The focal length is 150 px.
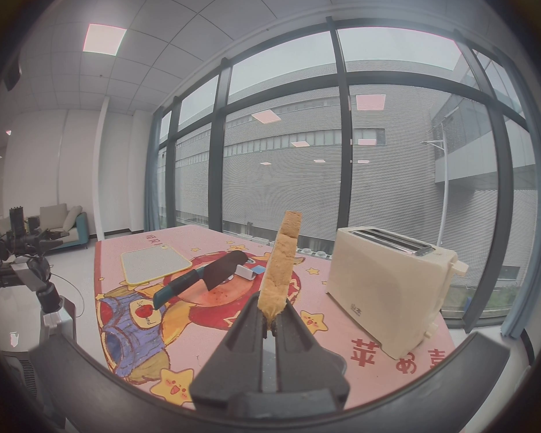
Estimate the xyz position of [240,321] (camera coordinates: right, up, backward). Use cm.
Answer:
(-1.4, -5.0, -6.2)

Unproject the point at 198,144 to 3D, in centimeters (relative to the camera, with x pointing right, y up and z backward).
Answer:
(-109.7, 109.6, -201.7)

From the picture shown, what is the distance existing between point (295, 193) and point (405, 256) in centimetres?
120.9

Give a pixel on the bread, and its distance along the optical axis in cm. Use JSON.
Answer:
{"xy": [280, 268], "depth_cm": 8.2}

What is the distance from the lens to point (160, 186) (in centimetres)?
281.1

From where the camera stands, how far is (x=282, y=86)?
1.187 meters

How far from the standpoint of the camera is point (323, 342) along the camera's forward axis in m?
0.189

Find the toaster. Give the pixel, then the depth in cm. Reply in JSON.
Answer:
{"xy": [389, 284], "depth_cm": 17.2}

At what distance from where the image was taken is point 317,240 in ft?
4.035

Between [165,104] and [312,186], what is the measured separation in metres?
3.650

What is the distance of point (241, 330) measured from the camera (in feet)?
0.187

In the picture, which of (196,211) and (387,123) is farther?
(196,211)

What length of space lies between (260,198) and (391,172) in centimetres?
120.1

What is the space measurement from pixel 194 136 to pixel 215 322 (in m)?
2.609

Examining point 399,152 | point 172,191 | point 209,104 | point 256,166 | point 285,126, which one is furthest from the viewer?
point 172,191

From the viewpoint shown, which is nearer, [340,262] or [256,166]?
[340,262]

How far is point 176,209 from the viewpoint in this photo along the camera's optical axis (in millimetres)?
2612

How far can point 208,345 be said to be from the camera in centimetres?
17.7

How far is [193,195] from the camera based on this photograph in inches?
86.01
